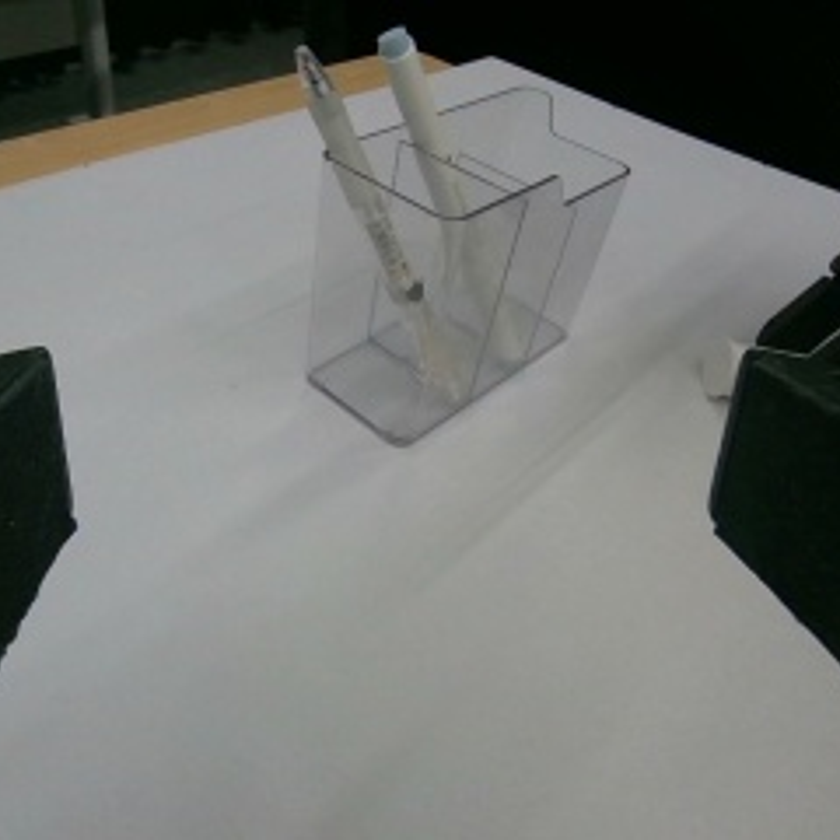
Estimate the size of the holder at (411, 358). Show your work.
True size ≈ 14.8 cm
Opposite edges: (308, 339), (590, 151)
Apparent size = √((590 − 308)² + (339 − 151)²) = 339 px
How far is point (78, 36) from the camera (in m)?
1.73
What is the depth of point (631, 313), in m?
0.39
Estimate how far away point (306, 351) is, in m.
0.34
